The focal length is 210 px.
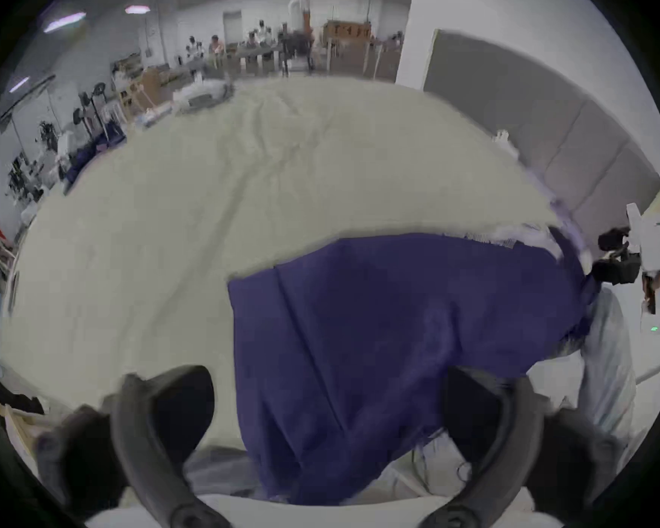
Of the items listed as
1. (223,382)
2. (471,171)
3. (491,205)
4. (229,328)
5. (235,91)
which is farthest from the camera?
(235,91)

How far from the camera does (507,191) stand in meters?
0.344

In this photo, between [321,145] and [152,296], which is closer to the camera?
[152,296]

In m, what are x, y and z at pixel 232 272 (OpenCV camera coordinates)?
(-0.100, 0.008, 0.205)

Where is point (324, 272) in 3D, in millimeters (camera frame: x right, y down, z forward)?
(-5, 8, 204)

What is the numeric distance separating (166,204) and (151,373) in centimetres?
23.7

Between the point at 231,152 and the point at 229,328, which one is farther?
the point at 231,152

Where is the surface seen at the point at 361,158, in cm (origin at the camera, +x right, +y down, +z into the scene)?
(5.3, -17.4, 32.4)

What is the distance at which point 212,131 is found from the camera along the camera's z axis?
37.2 centimetres

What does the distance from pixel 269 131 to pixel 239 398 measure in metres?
0.436

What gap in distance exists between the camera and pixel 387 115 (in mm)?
451

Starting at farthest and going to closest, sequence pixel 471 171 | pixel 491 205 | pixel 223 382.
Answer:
1. pixel 471 171
2. pixel 491 205
3. pixel 223 382

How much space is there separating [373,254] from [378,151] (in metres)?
0.229

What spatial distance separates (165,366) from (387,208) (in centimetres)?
30.8

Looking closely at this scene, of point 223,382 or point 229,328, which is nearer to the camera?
point 223,382

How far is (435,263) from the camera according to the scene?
22.1cm

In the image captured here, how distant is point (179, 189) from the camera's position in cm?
26.9

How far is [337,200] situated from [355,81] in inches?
31.45

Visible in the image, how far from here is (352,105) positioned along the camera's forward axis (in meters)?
0.473

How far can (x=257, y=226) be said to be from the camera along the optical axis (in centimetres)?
23.8

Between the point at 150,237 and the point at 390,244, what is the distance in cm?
30.8

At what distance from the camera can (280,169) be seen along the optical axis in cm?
29.5

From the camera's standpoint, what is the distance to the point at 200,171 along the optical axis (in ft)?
0.960
